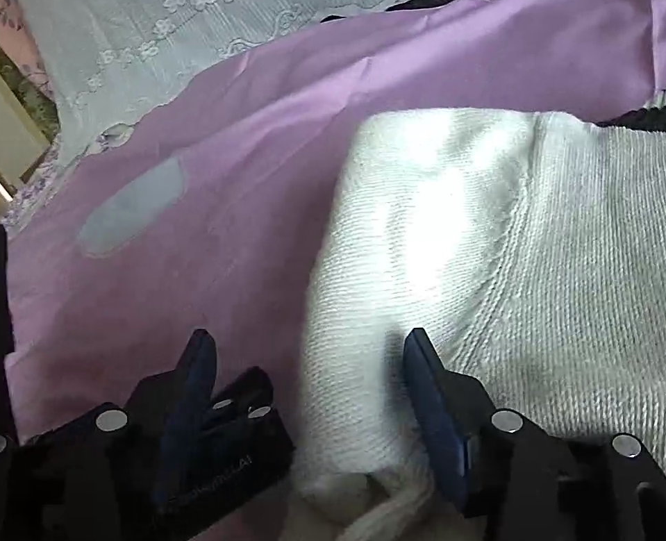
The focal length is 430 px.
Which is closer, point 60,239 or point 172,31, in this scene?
point 60,239

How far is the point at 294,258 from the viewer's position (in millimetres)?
243

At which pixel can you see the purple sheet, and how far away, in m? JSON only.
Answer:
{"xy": [253, 146], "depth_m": 0.345}

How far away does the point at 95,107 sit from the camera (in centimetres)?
73.7

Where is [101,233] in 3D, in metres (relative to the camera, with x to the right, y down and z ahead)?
(-0.230, -0.032, 0.381)

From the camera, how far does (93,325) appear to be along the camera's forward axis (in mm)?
287

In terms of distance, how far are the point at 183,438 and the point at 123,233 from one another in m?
0.33

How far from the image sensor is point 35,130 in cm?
124.3

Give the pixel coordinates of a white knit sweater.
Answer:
[586,298]

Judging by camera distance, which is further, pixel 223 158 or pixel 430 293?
pixel 223 158

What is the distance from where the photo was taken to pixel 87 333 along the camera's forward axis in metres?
0.28

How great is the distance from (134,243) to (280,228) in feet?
0.53

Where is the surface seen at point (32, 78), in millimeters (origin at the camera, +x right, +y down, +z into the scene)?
(-989, -608, 1046)

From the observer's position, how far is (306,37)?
45.2cm

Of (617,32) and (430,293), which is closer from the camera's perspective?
(430,293)

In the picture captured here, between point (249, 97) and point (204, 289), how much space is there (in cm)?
28.6

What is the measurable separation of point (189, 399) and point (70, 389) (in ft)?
0.72

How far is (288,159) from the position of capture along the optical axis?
0.31 m

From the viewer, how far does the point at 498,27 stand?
31.3cm
